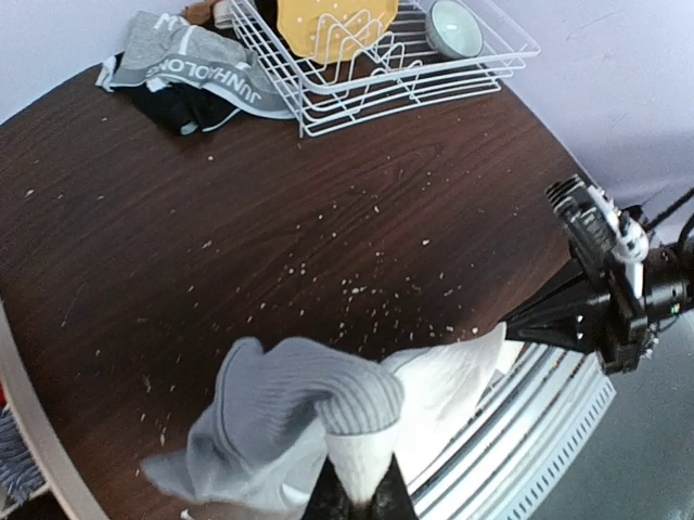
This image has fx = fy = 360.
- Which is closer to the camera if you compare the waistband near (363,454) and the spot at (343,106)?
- the waistband near (363,454)
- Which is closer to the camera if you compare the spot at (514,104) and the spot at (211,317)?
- the spot at (211,317)
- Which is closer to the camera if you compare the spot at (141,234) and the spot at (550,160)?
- the spot at (141,234)
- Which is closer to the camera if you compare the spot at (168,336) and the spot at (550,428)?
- the spot at (168,336)
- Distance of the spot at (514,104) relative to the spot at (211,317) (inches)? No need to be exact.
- 23 inches
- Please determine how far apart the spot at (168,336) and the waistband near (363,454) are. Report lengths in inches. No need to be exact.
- 12 inches
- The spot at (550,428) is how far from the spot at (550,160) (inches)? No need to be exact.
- 16 inches
